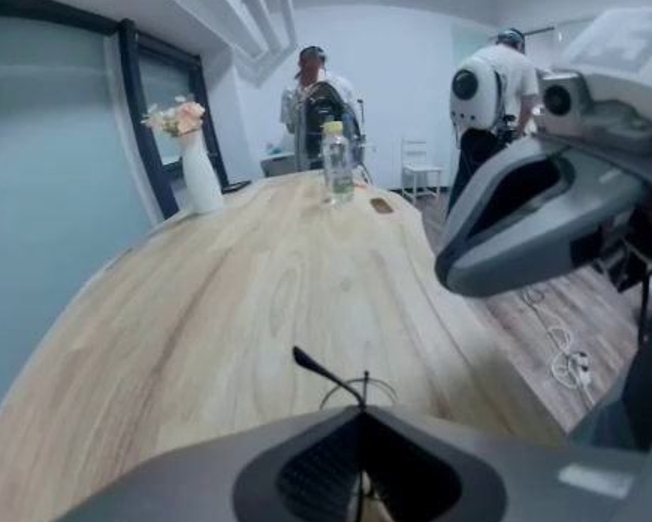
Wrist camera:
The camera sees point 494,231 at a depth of 9.0 centimetres.
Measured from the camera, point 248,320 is 20.7 centimetres away.
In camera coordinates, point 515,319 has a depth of 90.5 centimetres.
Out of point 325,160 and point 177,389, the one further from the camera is point 325,160.
